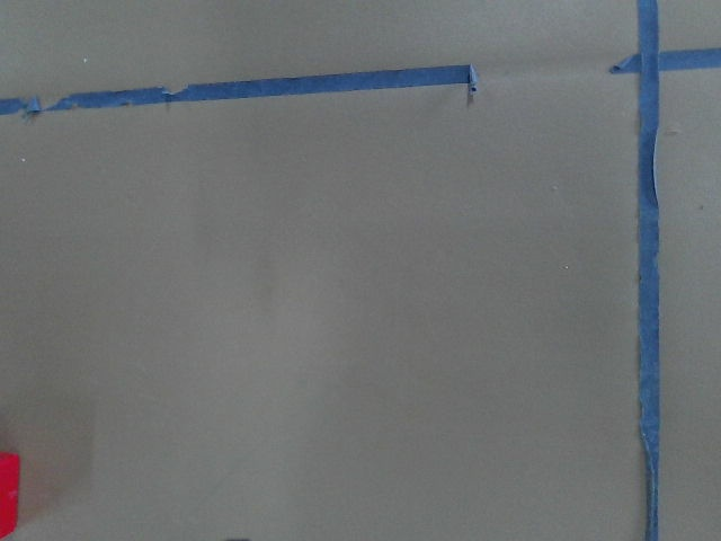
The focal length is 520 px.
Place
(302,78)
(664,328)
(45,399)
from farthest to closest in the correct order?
(45,399) → (302,78) → (664,328)

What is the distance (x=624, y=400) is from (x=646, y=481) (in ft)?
0.143

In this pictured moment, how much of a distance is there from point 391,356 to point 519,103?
15.7 centimetres

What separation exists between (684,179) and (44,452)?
1.338 ft

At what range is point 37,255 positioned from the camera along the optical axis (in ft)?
1.088

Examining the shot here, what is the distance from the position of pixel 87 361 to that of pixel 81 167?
122 millimetres

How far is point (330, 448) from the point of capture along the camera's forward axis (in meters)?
0.300

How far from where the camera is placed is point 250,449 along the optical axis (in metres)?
0.308

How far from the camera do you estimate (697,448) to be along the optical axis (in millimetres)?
268

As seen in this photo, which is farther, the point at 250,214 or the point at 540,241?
the point at 250,214

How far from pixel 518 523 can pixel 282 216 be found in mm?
215

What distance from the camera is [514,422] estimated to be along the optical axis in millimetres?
283

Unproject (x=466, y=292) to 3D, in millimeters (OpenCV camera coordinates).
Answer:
(58, 13, 288)

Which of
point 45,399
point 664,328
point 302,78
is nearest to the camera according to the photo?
point 664,328

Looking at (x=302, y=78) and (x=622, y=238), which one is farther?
(x=302, y=78)

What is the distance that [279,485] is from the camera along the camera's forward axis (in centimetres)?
30.5

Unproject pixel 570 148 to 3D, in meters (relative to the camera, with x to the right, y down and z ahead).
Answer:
(0.112, -0.065, 0.279)

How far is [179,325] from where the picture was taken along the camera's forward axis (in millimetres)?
315

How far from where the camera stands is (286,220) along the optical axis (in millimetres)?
305

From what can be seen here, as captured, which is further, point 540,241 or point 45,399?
point 45,399

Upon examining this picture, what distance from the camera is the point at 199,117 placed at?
12.36 inches

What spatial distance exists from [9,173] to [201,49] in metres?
0.150

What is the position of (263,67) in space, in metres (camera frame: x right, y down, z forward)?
(-0.058, -0.119, 0.308)
